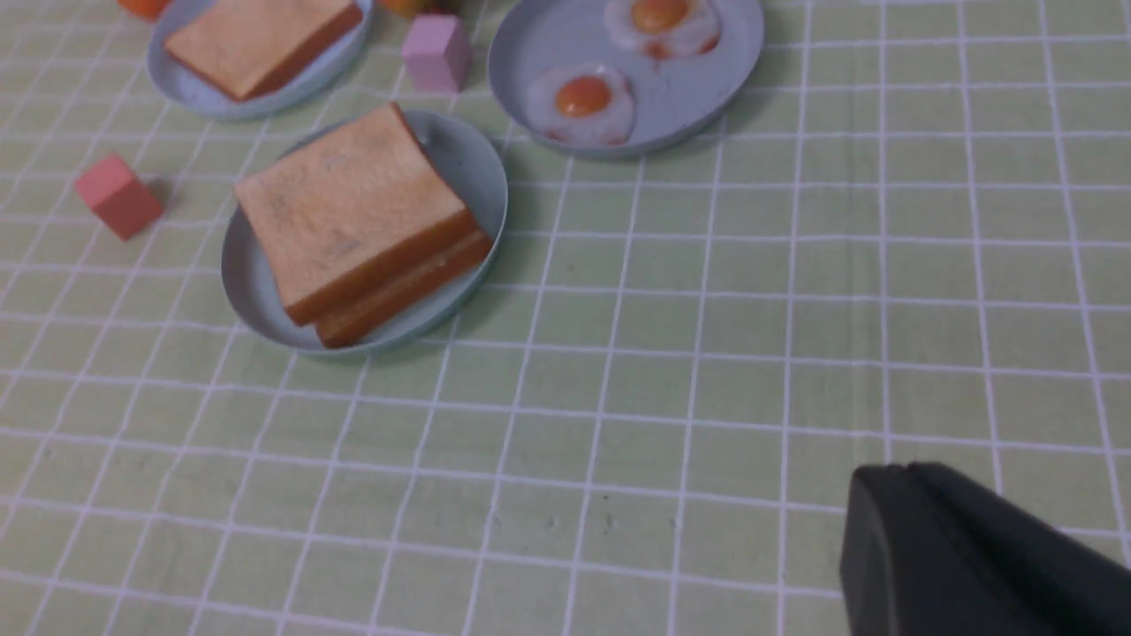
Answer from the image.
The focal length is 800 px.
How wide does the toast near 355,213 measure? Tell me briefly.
Roughly 111 mm.

